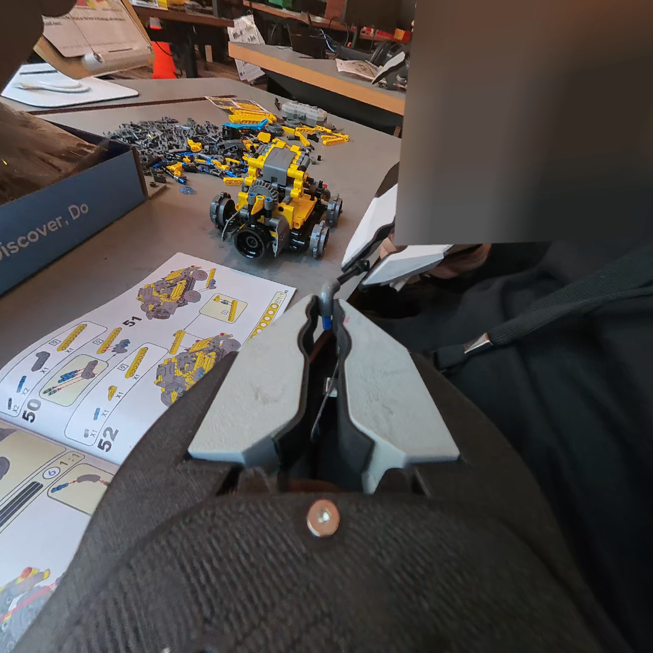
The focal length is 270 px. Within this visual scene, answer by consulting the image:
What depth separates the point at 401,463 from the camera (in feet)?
0.21

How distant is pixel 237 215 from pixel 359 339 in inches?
8.84

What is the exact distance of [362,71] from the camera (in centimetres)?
78.1

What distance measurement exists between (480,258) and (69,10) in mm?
396

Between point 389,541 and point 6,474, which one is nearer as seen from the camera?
point 389,541

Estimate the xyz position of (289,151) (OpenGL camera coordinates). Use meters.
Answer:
(-0.038, 0.179, -0.280)

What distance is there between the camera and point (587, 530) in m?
0.12

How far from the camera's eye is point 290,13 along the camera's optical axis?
2711mm

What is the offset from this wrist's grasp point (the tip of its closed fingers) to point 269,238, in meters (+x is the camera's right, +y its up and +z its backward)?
(-0.054, 0.069, -0.109)

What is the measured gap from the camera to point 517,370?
0.17 meters

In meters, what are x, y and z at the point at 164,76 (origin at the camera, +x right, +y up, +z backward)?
(-1.742, 2.683, -2.939)

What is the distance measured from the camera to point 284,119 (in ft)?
2.16

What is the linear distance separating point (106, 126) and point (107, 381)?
513mm

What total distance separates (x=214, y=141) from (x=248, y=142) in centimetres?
6.2

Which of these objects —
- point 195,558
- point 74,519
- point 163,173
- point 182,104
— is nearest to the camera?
point 195,558

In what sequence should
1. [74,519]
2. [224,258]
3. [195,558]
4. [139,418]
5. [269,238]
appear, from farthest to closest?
1. [224,258]
2. [269,238]
3. [139,418]
4. [74,519]
5. [195,558]

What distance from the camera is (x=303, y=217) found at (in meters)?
0.29

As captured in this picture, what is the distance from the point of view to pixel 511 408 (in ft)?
0.52

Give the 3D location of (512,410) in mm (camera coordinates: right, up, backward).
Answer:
(107, -49, -158)

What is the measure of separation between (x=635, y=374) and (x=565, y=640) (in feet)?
0.48

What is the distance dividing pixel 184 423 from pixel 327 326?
3.50 inches

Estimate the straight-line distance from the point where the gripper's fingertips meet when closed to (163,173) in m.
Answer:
0.38

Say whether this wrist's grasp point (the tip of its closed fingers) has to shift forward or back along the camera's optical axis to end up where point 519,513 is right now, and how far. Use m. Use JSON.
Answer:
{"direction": "back", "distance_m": 0.098}

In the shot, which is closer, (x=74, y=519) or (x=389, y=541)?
(x=389, y=541)

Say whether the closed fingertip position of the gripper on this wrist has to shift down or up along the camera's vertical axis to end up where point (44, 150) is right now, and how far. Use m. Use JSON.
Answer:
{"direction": "up", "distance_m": 0.140}

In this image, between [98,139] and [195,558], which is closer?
[195,558]

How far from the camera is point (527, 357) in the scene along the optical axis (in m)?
0.17
